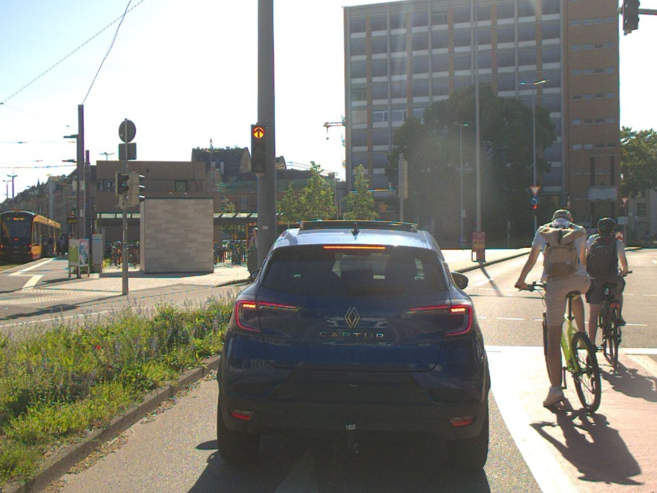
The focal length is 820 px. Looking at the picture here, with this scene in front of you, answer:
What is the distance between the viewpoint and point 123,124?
2225cm

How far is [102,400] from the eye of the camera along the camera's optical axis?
6.67 metres

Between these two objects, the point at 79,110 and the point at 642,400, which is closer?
the point at 642,400

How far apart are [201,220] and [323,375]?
27901 mm

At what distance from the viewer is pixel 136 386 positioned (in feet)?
23.6

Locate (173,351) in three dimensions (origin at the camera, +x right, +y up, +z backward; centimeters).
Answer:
(-171, -110, -895)

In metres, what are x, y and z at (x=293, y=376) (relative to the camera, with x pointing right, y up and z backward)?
(-0.21, -0.75, -4.98)

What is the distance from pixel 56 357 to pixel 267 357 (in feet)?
11.3

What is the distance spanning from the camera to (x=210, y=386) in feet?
27.1

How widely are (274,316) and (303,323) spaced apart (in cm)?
21

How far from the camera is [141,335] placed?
8.94 metres

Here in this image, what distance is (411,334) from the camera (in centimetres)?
496

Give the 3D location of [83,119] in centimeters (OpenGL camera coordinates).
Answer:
(-1105, 545, -3656)

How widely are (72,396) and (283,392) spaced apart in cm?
263

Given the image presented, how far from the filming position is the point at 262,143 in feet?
46.1

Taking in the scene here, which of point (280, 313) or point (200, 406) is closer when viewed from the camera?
point (280, 313)

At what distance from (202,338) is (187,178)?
61.1m

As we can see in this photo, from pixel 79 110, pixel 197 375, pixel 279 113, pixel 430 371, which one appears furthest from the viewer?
pixel 79 110

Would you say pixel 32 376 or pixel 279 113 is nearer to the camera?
pixel 32 376

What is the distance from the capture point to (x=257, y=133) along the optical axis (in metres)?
14.1

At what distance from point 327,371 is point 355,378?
0.59 ft

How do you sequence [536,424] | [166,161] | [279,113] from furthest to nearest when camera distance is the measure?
[166,161] > [279,113] > [536,424]

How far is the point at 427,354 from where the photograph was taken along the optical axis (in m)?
4.92
